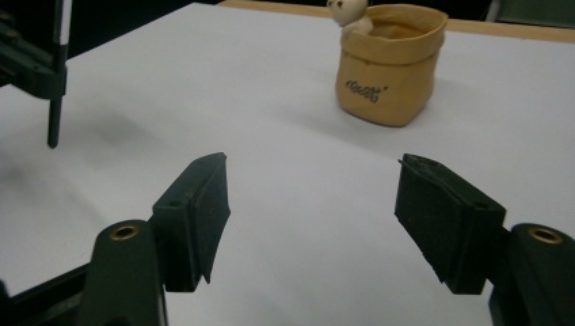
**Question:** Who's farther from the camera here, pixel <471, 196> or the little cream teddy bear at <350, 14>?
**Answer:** The little cream teddy bear at <350, 14>

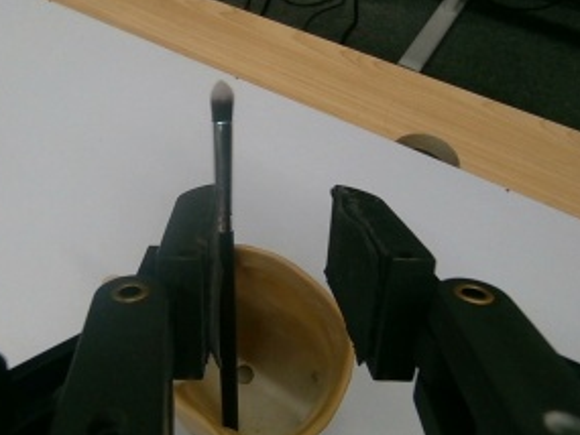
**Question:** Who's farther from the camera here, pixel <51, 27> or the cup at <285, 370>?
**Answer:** Pixel <51, 27>

